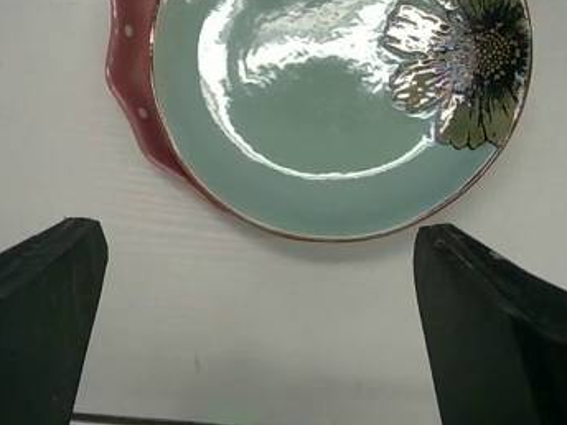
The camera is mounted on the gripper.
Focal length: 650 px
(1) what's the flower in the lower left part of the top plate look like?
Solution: It's at the upper right, not lower left.
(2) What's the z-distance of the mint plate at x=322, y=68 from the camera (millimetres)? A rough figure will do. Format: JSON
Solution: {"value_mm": 340}
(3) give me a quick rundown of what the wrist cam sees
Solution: A glossy mint-green plate with a flower design sits on top of a reddish-pink scalloped plate with pale dots, on a whitish surface. Both are cut off by the top of the frame. Two dark gripper fingers show at the lower left and right, with nothing between them but the bare surface.
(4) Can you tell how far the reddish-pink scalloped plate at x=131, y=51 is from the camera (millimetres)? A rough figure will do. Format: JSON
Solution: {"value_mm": 340}
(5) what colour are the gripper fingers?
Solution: The gripper fingers are black.
